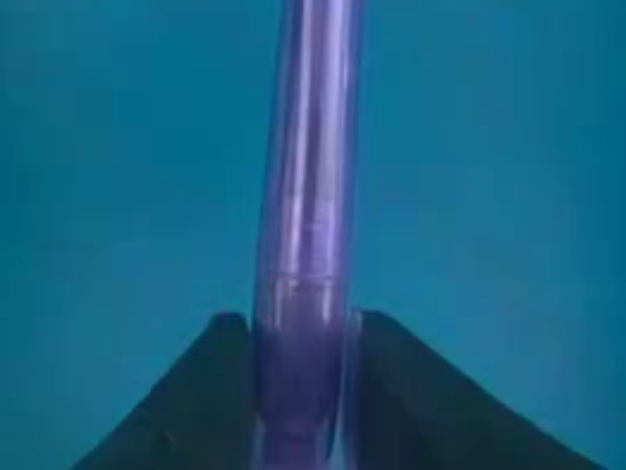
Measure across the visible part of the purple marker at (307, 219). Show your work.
Physical span ≈ 1.1 cm
Opposite edges: (263, 218), (347, 220)
Apparent span = sqrt((347 - 263)^2 + (220 - 218)^2) = 84 px
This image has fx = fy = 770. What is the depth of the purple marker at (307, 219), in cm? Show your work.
Depth = focal length * physical span / apparent span = 770 * 1.1 / 84 = 10.1 cm
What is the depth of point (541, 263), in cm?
16.7
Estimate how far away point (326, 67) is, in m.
0.099
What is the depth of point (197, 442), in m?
0.068
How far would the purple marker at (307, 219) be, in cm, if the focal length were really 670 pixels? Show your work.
Depth = focal length * physical span / apparent span = 670 * 1.1 / 84 = 8.8 cm
